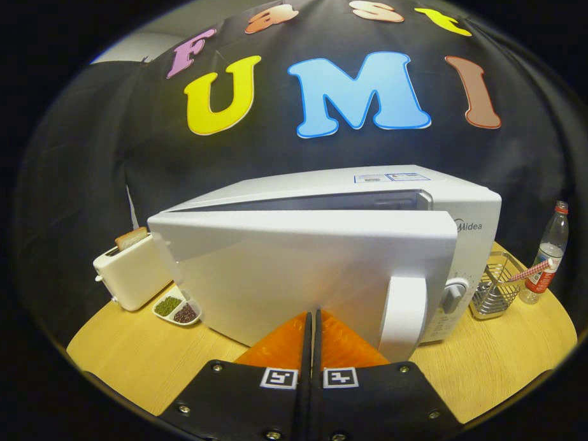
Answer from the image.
Which one is deeper in the image, the handle seen at (404, 315) or the microwave door seen at (300, 274)?

the microwave door

What's the camera depth reading for pixel (301, 222)?

11.9 cm

Pixel (483, 174): less than 20 cm from camera?

no

